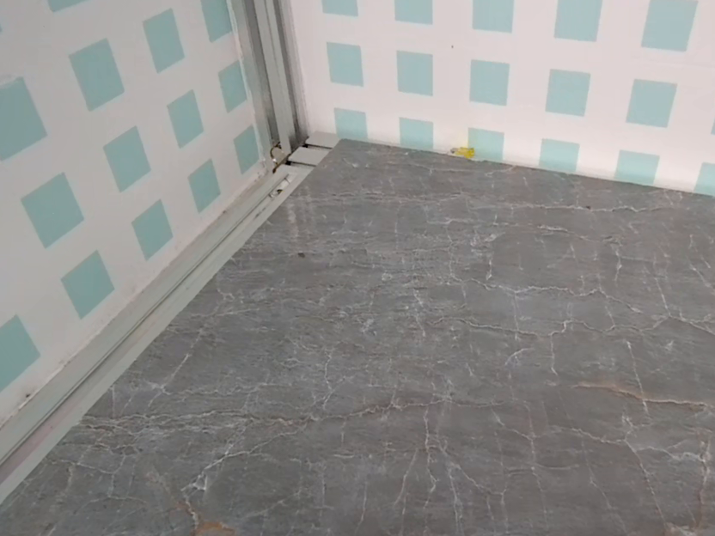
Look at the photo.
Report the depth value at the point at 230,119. 48.2 cm
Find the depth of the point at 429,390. 26.7 cm
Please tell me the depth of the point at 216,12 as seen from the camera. 44.9 cm
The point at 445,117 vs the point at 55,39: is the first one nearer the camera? No
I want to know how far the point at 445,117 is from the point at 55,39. 26.1 cm
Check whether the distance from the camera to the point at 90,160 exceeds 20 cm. Yes
